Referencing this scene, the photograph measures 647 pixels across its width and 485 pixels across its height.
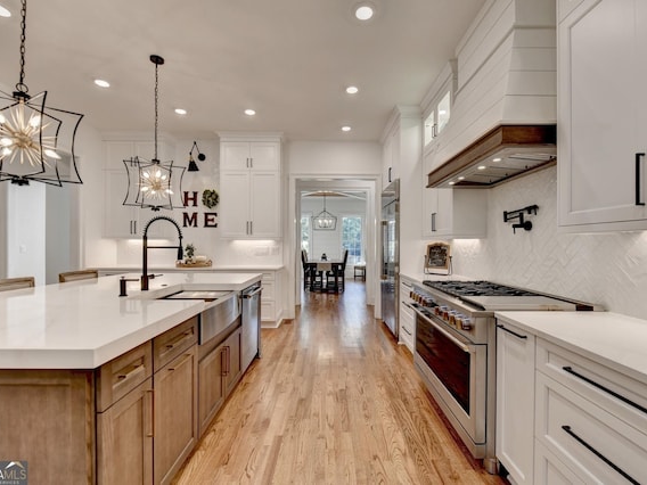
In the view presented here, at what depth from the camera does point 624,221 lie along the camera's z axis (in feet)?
4.19

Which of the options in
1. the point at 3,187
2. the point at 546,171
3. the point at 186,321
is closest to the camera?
the point at 186,321

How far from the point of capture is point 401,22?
97.2 inches

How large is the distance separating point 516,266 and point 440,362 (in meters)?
0.97

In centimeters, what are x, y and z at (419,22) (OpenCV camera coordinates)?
(74, -171, 247)

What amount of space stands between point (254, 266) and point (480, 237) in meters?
3.29

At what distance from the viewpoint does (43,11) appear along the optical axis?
236 cm

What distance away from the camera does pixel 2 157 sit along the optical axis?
1.93 meters

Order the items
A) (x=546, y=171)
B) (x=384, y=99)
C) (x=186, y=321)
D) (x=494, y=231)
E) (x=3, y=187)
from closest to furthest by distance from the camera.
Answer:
(x=186, y=321) < (x=546, y=171) < (x=494, y=231) < (x=384, y=99) < (x=3, y=187)

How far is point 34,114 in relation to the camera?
6.58 feet

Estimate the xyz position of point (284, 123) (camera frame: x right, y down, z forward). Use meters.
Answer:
(-0.57, -1.72, 4.58)

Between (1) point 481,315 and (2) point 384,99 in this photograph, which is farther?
(2) point 384,99

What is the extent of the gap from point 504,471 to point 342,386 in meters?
1.35

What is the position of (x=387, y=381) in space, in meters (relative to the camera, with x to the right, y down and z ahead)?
(0.59, 1.29, 2.94)

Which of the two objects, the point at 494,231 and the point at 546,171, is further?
the point at 494,231

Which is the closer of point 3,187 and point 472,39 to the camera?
point 472,39

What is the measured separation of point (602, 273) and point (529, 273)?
596mm

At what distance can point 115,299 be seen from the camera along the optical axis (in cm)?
185

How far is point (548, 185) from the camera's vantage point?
2156 millimetres

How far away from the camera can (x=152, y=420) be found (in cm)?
140

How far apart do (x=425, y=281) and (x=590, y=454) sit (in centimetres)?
173

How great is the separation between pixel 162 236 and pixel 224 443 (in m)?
3.96

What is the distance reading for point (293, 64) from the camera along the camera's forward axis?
307 centimetres
